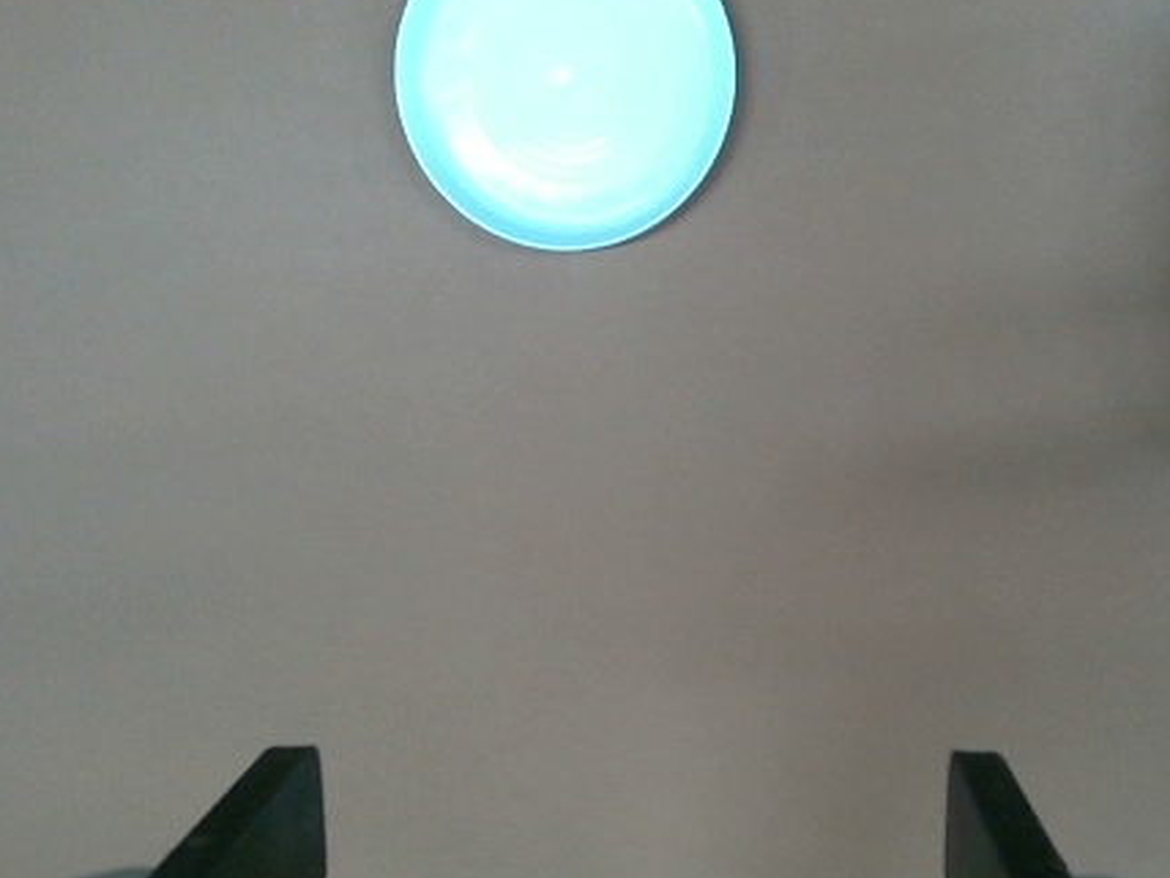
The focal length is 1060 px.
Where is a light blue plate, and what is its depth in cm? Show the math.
Position in the image: (567, 42)
Edges: (395, 72), (733, 72)
Size in pixels = 733 - 395 = 338 px
Real size ≈ 18.5 cm
Depth = focal length · real size / size in pixels = 1060 · 18.5 / 338 = 58.0 cm
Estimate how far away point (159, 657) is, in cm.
66.1
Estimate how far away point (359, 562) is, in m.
0.643
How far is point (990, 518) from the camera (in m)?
0.621
